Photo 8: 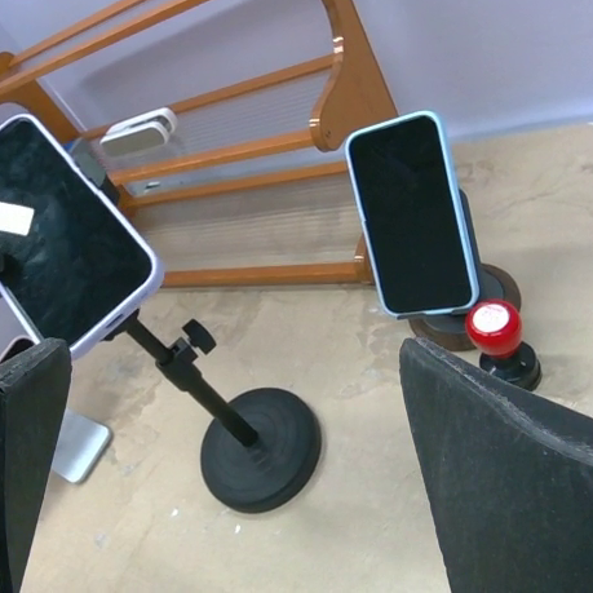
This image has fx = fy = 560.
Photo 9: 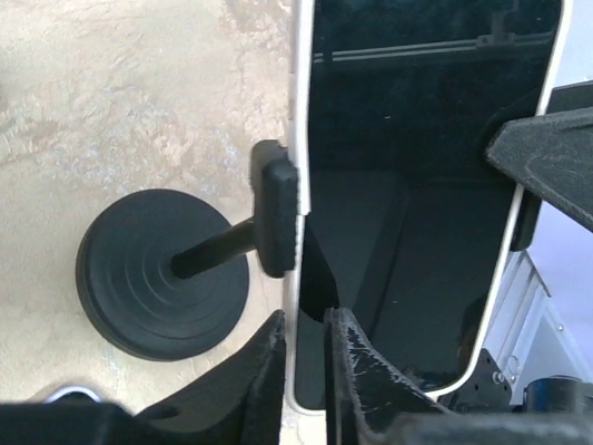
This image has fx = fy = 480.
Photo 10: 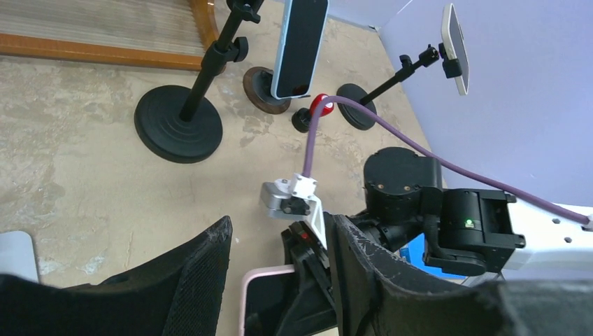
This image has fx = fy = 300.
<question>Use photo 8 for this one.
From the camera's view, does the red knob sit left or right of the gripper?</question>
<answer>right</answer>
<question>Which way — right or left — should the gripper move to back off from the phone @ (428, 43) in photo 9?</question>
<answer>left</answer>
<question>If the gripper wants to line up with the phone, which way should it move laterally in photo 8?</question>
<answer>right</answer>
